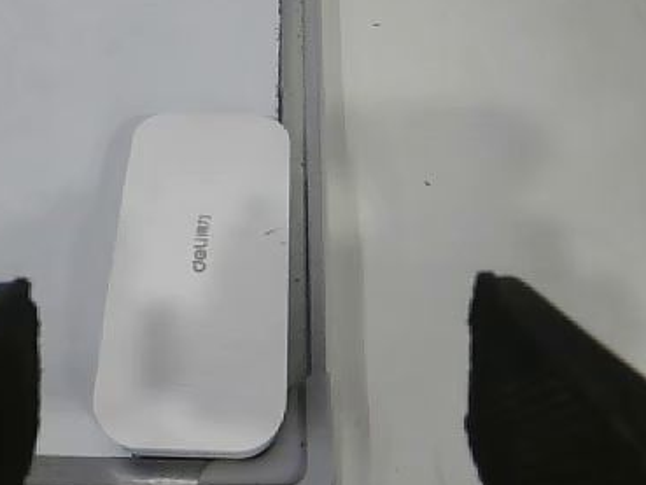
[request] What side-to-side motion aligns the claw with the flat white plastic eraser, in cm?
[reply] left by 1.5 cm
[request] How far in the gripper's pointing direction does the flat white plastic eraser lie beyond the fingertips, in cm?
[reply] ~14.2 cm
